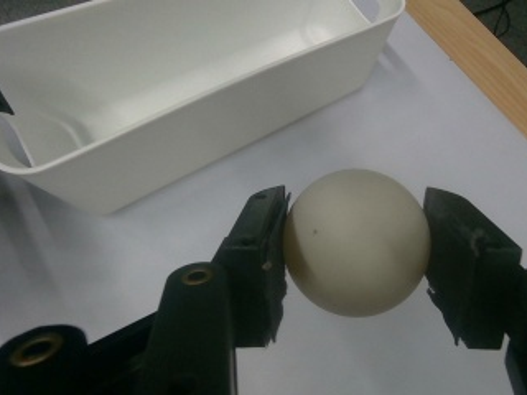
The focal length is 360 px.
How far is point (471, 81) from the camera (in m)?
0.37
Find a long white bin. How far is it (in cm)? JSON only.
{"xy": [145, 84], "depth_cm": 29.9}
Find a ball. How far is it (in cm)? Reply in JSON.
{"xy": [376, 264], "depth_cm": 7.9}
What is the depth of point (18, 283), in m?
0.25
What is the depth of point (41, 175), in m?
0.18
